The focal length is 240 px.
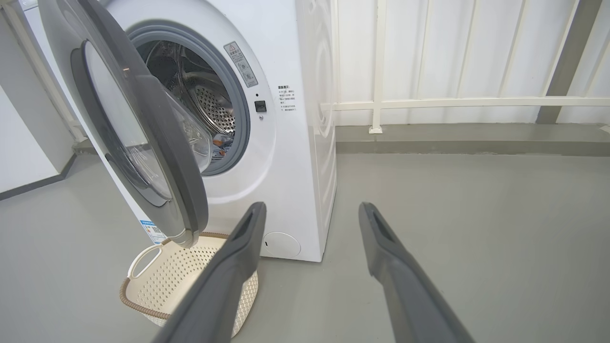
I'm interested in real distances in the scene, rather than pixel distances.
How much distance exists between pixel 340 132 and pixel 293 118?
0.89 metres

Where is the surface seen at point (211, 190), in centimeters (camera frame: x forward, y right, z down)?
(58.7, -23.1, 5.2)

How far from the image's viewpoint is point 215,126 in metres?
0.79

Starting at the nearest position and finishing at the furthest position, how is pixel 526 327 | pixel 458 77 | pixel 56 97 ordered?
pixel 526 327
pixel 458 77
pixel 56 97

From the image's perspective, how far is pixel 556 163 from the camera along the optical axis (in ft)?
3.09

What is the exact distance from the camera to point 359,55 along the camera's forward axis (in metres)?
1.09

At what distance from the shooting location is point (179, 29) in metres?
0.40

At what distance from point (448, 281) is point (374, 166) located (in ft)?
1.97

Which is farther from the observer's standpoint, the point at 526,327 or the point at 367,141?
the point at 367,141

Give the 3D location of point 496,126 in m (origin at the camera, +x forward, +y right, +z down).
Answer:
(1.162, 0.979, -0.222)

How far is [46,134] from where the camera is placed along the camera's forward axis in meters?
1.33

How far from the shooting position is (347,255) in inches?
25.84

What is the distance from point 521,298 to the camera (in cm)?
48.9

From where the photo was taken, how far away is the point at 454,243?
0.65 m

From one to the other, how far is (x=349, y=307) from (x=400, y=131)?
961 mm

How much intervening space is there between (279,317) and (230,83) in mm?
505

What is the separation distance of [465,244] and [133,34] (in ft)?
3.02

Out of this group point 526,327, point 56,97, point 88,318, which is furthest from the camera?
point 56,97

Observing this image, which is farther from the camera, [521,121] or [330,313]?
[521,121]

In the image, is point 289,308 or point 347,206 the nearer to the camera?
point 289,308

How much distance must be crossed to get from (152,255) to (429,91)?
1.34 meters

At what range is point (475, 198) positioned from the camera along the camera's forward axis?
0.81 m

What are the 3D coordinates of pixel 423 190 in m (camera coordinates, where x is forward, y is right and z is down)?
(0.888, 0.455, 0.078)
